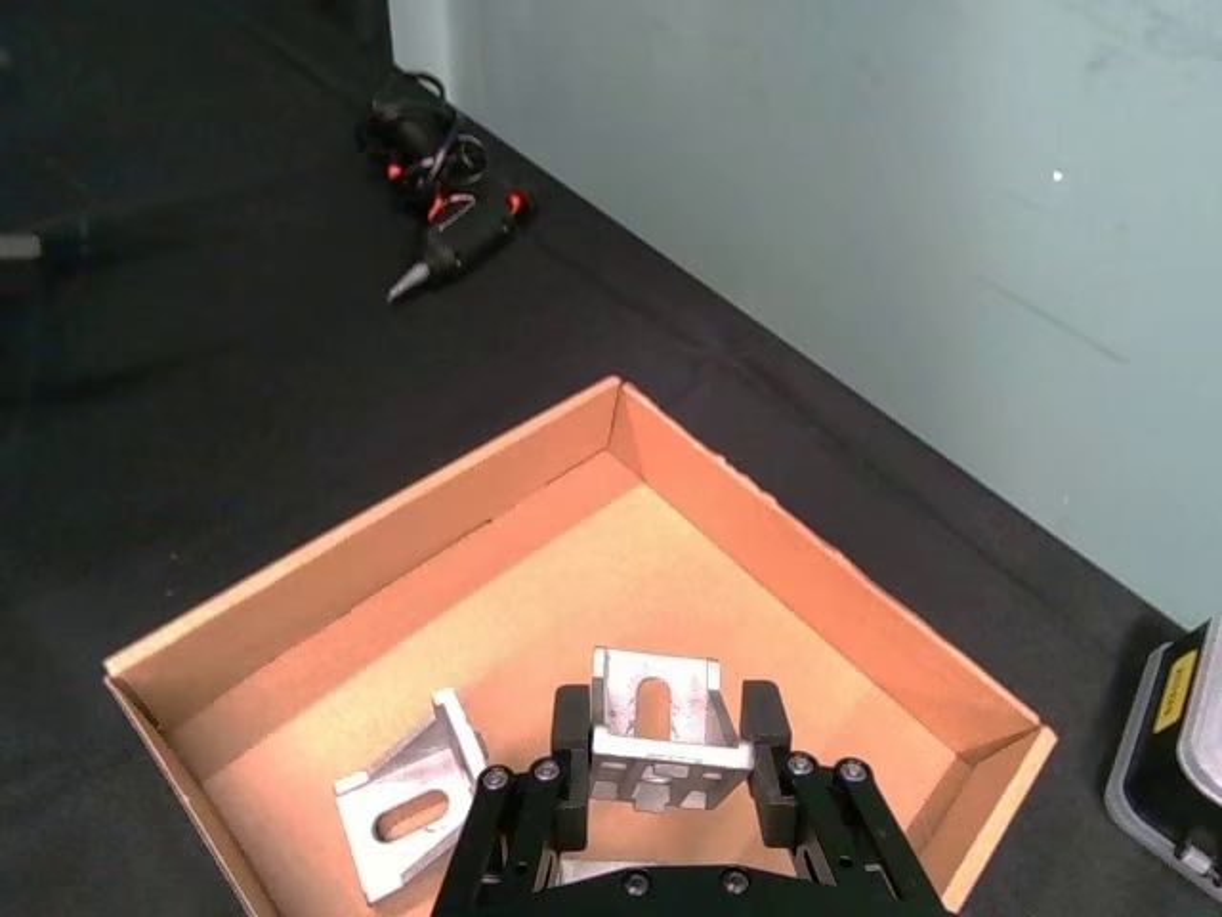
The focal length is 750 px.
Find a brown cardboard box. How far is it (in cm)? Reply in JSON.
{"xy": [592, 526], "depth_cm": 30.8}
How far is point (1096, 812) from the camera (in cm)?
26.4
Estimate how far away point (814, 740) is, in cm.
26.2
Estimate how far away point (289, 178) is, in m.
0.439
